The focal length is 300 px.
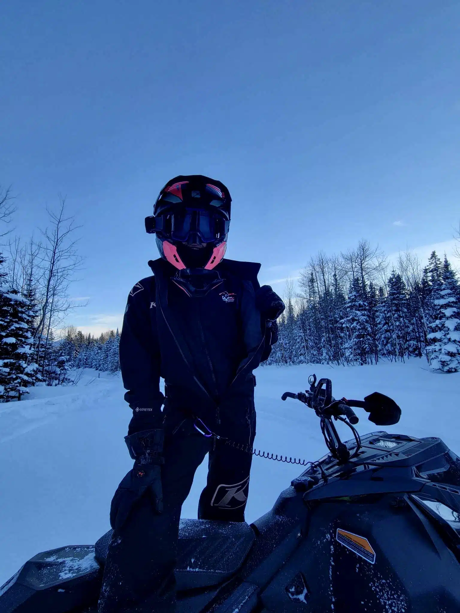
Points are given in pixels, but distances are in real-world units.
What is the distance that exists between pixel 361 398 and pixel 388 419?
773cm

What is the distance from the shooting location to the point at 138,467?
153cm

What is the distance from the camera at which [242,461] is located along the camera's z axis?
186cm

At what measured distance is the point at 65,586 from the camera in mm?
1292

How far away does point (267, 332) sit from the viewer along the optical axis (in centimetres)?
201

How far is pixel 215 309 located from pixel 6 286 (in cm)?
1713

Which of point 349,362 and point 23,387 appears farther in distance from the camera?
point 349,362

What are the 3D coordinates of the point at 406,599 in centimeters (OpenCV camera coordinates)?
(60, 99, 101)

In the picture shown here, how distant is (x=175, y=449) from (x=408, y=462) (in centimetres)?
115

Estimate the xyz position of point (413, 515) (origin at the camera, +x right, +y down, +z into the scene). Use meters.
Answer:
(0.68, 0.78, 1.11)

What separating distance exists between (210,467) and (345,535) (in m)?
0.92

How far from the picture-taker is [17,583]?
1307mm

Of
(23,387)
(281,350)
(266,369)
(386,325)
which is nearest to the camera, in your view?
(23,387)

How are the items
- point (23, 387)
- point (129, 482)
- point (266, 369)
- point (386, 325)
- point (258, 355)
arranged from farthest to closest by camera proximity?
point (386, 325)
point (266, 369)
point (23, 387)
point (258, 355)
point (129, 482)

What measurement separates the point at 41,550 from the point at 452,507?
115 inches

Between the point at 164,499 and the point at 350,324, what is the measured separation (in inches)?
1186

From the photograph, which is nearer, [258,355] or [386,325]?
[258,355]

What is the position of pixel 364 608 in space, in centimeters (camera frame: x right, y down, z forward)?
(48, 109, 107)

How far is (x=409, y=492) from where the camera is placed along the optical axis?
1.16 meters

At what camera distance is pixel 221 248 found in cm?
208

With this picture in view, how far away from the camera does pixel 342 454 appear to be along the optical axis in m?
1.46

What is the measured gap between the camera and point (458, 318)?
780 inches

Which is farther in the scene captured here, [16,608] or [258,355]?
[258,355]
